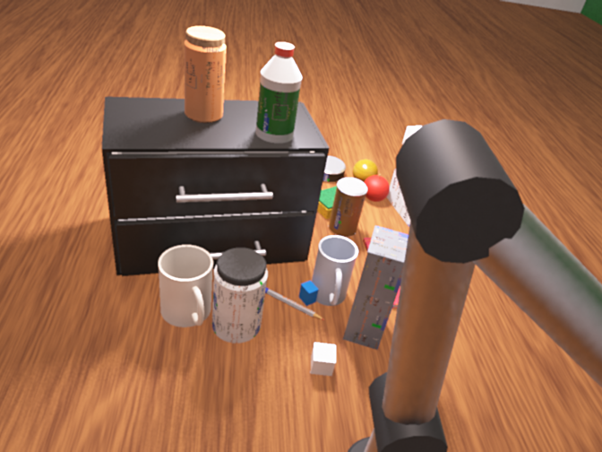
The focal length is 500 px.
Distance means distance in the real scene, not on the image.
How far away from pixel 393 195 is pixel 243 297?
594mm

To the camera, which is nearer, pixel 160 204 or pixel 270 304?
pixel 160 204

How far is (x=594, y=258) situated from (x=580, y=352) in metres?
0.938

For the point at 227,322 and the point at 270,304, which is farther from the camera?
the point at 270,304

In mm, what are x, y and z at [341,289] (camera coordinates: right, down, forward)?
(76, 118, 941)

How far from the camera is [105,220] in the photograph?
3.516 ft

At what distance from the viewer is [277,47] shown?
0.802 metres

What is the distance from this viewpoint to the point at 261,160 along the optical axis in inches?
33.82

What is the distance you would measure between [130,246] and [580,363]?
0.729 m

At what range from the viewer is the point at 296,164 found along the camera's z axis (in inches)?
34.75

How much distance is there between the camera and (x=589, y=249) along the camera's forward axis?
123.0 centimetres

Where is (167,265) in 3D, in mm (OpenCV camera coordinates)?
(-229, 68, 875)

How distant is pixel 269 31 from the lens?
2.196m

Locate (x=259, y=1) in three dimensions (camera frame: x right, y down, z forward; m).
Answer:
(-0.209, -1.130, 2.550)

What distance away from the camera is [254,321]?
2.770 feet

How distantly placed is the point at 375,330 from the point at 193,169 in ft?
1.347

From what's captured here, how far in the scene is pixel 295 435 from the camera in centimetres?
74.7

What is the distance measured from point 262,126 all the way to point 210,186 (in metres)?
0.135

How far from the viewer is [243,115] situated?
3.102 ft

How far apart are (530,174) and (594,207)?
0.202m
